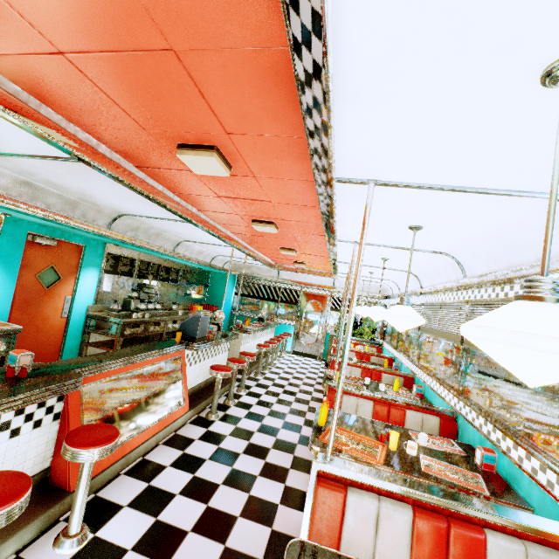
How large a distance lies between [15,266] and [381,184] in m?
5.51

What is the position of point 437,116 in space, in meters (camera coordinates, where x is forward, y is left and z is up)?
(1.31, -0.74, 0.77)

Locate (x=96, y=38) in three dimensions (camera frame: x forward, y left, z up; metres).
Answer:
(1.35, 0.88, 1.16)

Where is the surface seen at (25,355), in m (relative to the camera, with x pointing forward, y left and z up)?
(2.33, 2.11, -0.63)

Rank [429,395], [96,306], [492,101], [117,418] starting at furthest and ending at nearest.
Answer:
1. [96,306]
2. [429,395]
3. [117,418]
4. [492,101]

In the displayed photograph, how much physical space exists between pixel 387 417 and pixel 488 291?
197cm

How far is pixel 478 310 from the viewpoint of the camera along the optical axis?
349 cm

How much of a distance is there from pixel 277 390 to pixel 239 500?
3584 mm

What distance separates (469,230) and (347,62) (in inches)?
91.2

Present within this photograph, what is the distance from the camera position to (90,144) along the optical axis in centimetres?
242

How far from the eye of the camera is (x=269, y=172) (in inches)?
98.1

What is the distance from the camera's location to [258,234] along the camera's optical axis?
5.25 m

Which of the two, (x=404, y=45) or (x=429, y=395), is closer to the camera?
(x=404, y=45)

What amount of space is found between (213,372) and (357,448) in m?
2.65

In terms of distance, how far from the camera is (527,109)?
118 centimetres

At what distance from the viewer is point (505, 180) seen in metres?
1.75

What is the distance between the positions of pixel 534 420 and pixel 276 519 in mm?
2475

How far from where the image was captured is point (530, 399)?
2363 millimetres

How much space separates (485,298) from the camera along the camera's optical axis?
328cm

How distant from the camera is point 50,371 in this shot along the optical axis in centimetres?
248

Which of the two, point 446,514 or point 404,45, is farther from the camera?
point 446,514

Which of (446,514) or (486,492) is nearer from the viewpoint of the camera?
(446,514)

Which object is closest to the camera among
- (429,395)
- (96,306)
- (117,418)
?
(117,418)
